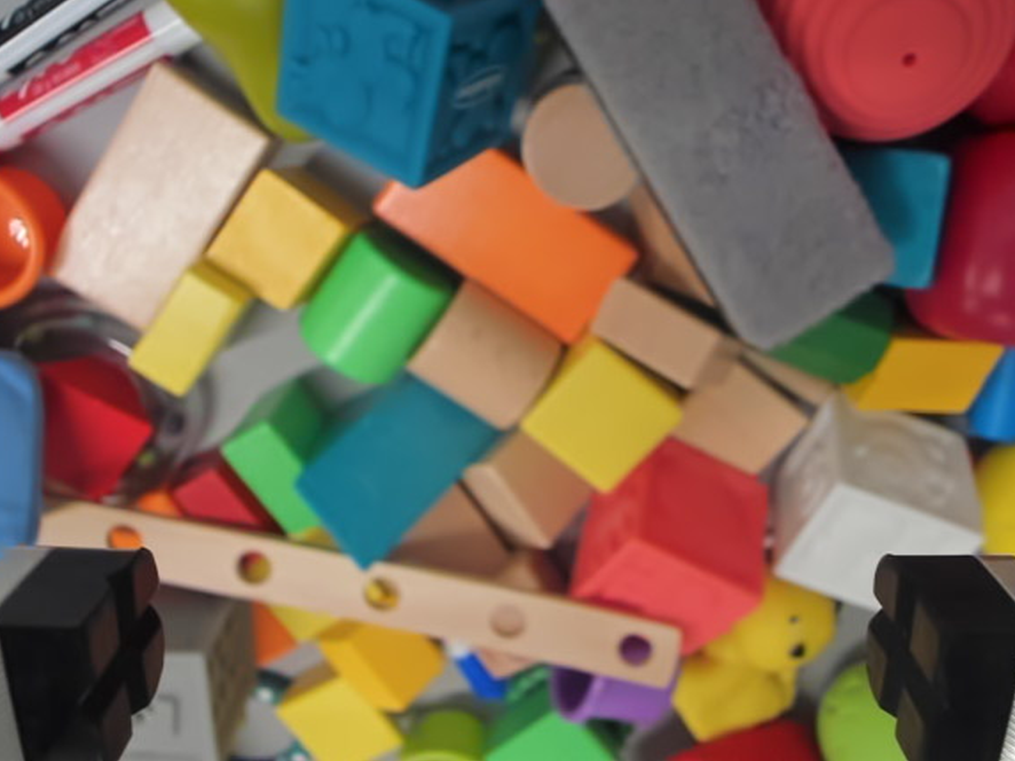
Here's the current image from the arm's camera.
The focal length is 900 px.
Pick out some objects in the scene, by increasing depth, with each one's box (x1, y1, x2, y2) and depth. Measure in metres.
blue textured cube: [845, 149, 951, 289]; 0.290 m
white textured cube: [774, 396, 981, 610]; 0.315 m
orange wooden block: [591, 279, 726, 388]; 0.315 m
yellow wooden block: [130, 261, 252, 396]; 0.316 m
yellow wooden block: [206, 169, 366, 309]; 0.316 m
yellow wooden block: [845, 332, 1004, 415]; 0.327 m
orange wooden block: [408, 282, 563, 429]; 0.327 m
teal wooden block: [222, 380, 327, 534]; 0.331 m
yellow wooden block: [522, 337, 681, 493]; 0.331 m
orange wooden block: [374, 151, 637, 342]; 0.333 m
blue textured cube: [296, 376, 497, 568]; 0.342 m
wooden strip with holes: [39, 500, 680, 685]; 0.345 m
orange wooden block: [465, 431, 593, 550]; 0.364 m
yellow wooden block: [318, 621, 445, 713]; 0.375 m

